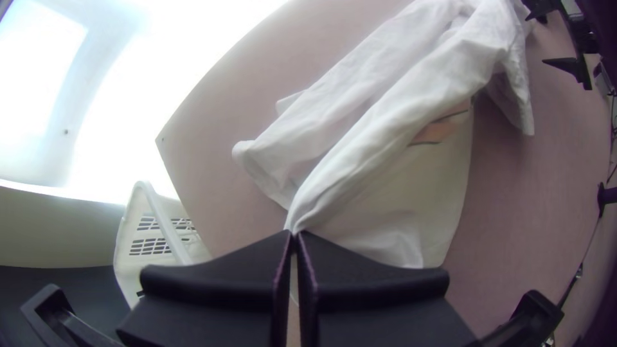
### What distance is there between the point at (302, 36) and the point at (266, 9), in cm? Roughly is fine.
15 cm

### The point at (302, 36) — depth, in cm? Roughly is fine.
31 cm

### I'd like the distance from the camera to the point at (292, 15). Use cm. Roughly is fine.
33 cm

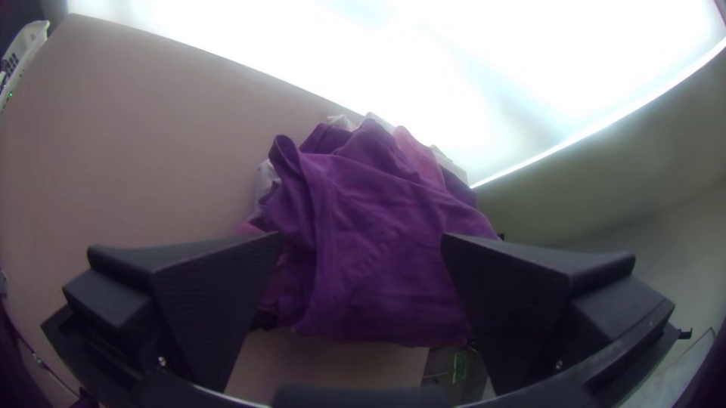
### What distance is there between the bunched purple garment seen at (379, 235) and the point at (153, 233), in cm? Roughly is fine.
33 cm

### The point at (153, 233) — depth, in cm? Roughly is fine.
28 cm

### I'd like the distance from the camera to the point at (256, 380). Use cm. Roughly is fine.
27 cm

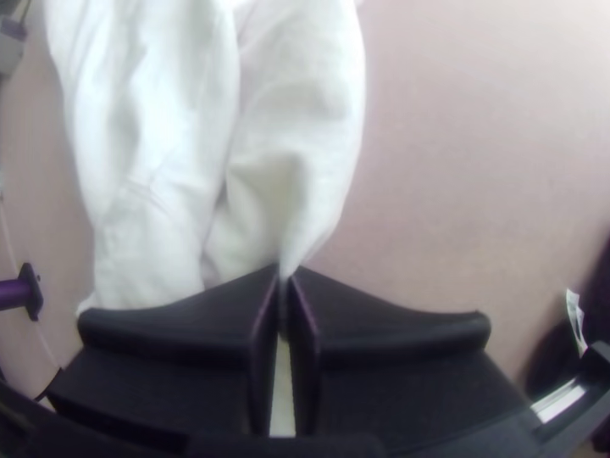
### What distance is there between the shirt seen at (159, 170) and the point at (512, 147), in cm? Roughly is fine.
16 cm

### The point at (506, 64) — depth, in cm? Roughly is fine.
10 cm

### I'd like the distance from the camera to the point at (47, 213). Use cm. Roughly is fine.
17 cm

